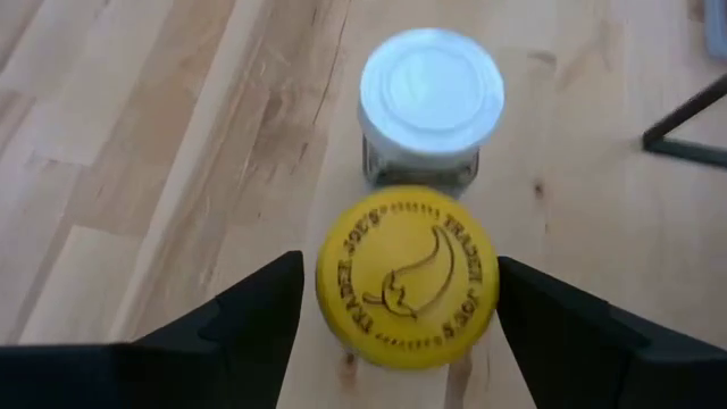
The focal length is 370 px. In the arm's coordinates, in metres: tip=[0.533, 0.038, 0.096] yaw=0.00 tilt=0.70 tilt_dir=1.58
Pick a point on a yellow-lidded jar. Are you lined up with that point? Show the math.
Yellow-lidded jar: pixel (406, 278)
Going straight down, the gripper lands at: (400, 270)
Error right in the image ≈ 0.000 m
Error up in the image ≈ -0.005 m
Image right, in the arm's axes = (cos(yaw), sin(yaw)) = (cos(0.00), sin(0.00)) = (1.000, 0.000)
Image up, in the arm's axes = (-sin(yaw), cos(yaw)) = (0.000, 1.000)
Move = error right × image right + error up × image up = 0.000 × (1.000, 0.000) + (-0.005) × (0.000, 1.000) = (0.000, -0.005) m
Goal = tip + move = (0.533, 0.038) + (0.000, -0.005) = (0.533, 0.033) m
Length of the move = √(0.000² + (-0.005)²) = 0.005 m
Lined up (within 0.02 m)? 0.005 < 0.02, so yes
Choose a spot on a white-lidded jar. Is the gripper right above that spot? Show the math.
White-lidded jar: pixel (432, 93)
Going straight down, the gripper lands at: (400, 270)
Error right in the image ≈ 0.010 m
Error up in the image ≈ 0.051 m
Image right, in the arm's axes = (cos(yaw), sin(yaw)) = (cos(0.00), sin(0.00)) = (1.000, 0.000)
Image up, in the arm's axes = (-sin(yaw), cos(yaw)) = (0.000, 1.000)
Move = error right × image right + error up × image up = 0.010 × (1.000, 0.000) + 0.051 × (0.000, 1.000) = (0.010, 0.051) m
Goal = tip + move = (0.533, 0.038) + (0.010, 0.051) = (0.543, 0.089) m
Length of the move = √(0.010² + 0.051²) = 0.052 m
Lined up (within 0.02 m)? 0.052 ≥ 0.02, so no
